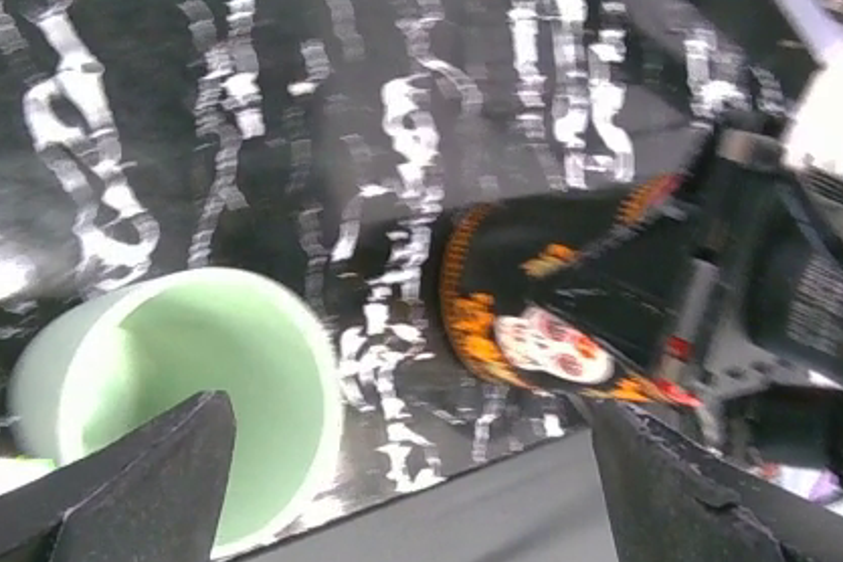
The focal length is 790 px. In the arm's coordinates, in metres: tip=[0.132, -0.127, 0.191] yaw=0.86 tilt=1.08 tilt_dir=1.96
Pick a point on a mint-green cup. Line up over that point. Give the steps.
Mint-green cup: at (122, 358)
Where the gripper would land: (95, 367)
Gap right in the picture ≈ 0.010 m
Gap up in the picture ≈ 0.003 m
Picture right, in the arm's axes = (cos(yaw), sin(yaw)) = (cos(0.86), sin(0.86)) = (0.652, 0.758)
Picture up, in the arm's axes = (-sin(yaw), cos(yaw)) = (-0.758, 0.652)
Move = gap right * picture right + gap up * picture up = 0.010 * (0.652, 0.758) + 0.003 * (-0.758, 0.652) = (0.004, 0.010) m
Goal = tip + move = (0.132, -0.127) + (0.004, 0.010) = (0.136, -0.117) m
Length of the move = sqrt(0.004^2 + 0.010^2) = 0.011 m
Lined up to begin with (within 0.02 m)? 0.011 < 0.02, so yes
